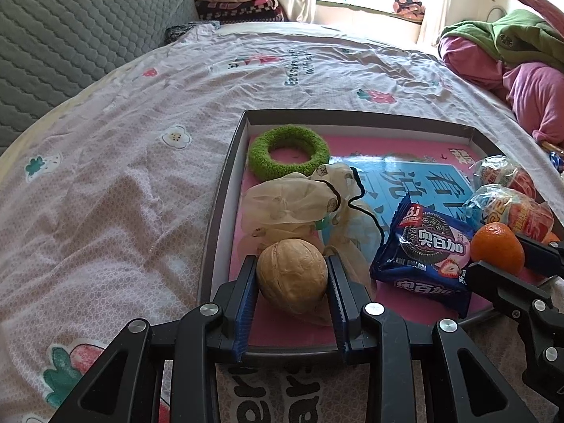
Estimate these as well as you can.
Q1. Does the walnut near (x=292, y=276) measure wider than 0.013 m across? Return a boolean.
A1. true

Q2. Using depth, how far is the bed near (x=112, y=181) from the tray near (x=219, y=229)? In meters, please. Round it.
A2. 0.13

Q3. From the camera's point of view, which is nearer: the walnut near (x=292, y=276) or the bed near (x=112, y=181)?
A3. walnut

